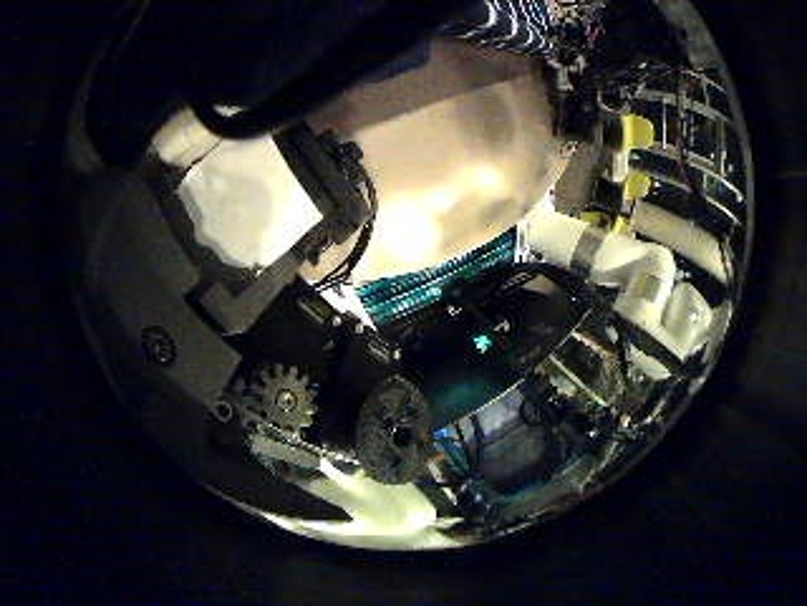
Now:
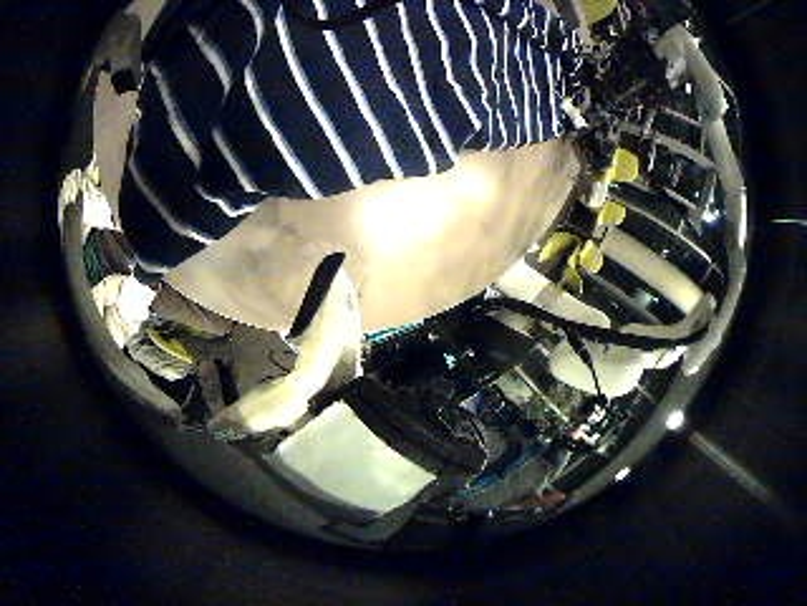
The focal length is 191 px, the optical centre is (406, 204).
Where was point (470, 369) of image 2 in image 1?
[507, 350]
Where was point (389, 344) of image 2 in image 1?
[399, 327]
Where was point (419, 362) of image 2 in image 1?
[442, 349]
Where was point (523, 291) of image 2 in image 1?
[560, 241]
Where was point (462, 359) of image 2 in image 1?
[495, 336]
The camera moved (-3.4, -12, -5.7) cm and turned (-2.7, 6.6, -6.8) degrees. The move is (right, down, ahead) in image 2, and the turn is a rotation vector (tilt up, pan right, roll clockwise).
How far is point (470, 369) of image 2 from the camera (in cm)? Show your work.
In image 1: (507, 350)
Lens distortion: too large to triangulate
Depth by eye ≈ 29.6 cm
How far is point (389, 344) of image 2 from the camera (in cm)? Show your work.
In image 1: (399, 327)
Lens distortion: too large to triangulate
Depth by eye ≈ 38.5 cm
